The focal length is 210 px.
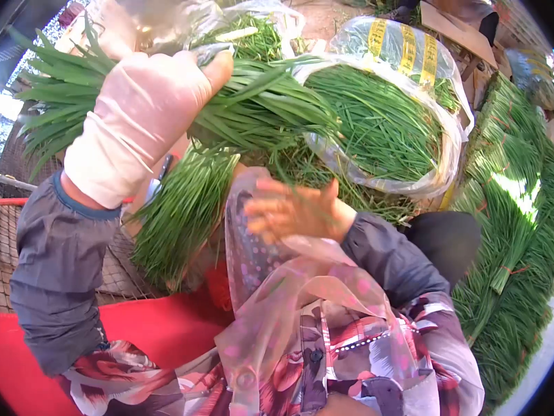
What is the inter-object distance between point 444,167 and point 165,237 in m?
0.88

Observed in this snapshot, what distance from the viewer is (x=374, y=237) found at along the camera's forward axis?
28.1cm

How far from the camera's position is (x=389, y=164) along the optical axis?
0.57 meters

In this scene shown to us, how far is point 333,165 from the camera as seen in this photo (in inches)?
23.35

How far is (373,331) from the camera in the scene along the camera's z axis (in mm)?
190

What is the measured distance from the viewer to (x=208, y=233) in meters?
0.58

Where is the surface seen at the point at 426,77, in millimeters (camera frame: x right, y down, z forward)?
(575, -491, 540)

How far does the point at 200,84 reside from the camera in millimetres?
121

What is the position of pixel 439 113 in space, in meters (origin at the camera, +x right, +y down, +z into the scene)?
(0.531, -0.303, 0.487)

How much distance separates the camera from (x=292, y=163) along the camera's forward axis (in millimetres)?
752

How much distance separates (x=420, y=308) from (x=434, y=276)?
59 millimetres

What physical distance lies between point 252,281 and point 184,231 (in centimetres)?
26.9

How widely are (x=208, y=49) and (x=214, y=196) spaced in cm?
55.9

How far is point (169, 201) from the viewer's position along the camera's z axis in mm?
567

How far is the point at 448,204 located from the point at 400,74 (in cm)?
54.1

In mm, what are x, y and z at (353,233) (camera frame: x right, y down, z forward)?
(115, 39, 304)

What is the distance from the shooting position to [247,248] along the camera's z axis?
44.1 centimetres

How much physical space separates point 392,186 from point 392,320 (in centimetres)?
45.6
